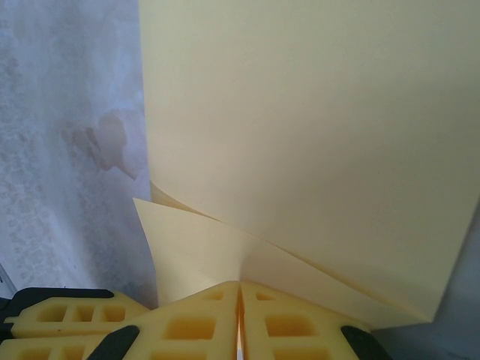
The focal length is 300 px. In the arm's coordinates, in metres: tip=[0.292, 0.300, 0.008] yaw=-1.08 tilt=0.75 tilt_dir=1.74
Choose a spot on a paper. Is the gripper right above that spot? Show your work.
Paper: at (202, 247)
Where the gripper would land: (242, 294)
Error right in the picture ≈ -0.017 m
Error up in the picture ≈ 0.010 m
Picture right, in the arm's axes = (cos(yaw), sin(yaw)) = (cos(-1.08), sin(-1.08)) = (0.471, -0.882)
Picture up, in the arm's axes = (-sin(yaw), cos(yaw)) = (0.882, 0.471)
Move = error right × picture right + error up × picture up = -0.017 × (0.471, -0.882) + 0.010 × (0.882, 0.471) = (0.001, 0.020) m
Target = tip + move = (0.292, 0.300) + (0.001, 0.020) = (0.293, 0.320) m
Distance to move = √(0.001² + 0.020²) = 0.02002 m
Lined up (within 0.02 m)? 0.02002 ≥ 0.02, so no
